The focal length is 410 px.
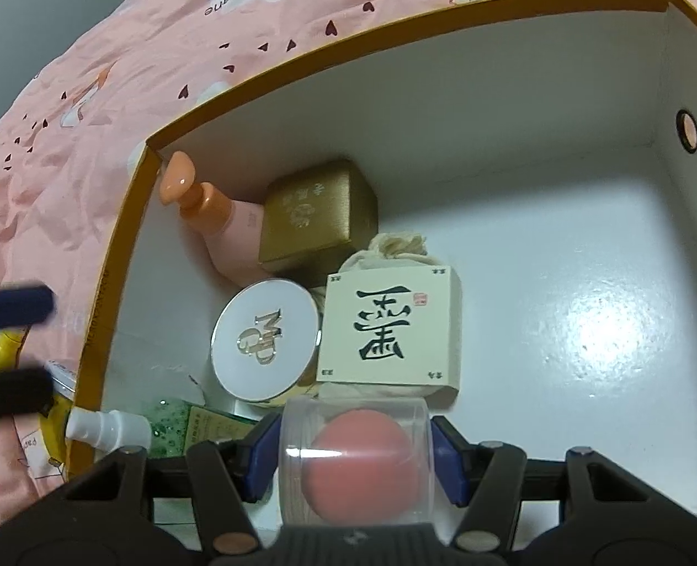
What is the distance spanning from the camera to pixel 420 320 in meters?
0.188

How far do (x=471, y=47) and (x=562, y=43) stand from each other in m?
0.044

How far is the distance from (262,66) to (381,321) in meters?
0.239

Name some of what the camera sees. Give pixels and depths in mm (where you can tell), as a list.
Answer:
- box floor [613,313]: 174 mm
- peach pump bottle [210,214]: 220 mm
- pink sponge [359,468]: 112 mm
- gold cube [315,214]: 225 mm
- green spray bottle [144,429]
- round silver compact [265,341]: 224 mm

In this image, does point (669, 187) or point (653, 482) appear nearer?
point (653, 482)

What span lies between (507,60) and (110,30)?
0.697m

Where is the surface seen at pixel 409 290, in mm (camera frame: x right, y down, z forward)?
(29, 4, 195)

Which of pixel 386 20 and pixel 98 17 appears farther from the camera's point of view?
pixel 98 17

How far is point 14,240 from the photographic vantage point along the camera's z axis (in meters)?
0.355

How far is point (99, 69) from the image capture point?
1.582ft

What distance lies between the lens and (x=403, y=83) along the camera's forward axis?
185 mm

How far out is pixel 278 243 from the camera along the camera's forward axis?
0.230 metres

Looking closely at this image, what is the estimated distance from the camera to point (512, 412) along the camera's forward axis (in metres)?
0.177

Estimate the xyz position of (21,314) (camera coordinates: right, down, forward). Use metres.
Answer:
(-0.134, 0.009, 0.129)

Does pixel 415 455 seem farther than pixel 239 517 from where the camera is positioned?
Yes

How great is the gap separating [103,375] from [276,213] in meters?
0.132

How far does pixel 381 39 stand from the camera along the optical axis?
0.165 meters

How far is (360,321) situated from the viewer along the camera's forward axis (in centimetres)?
20.0
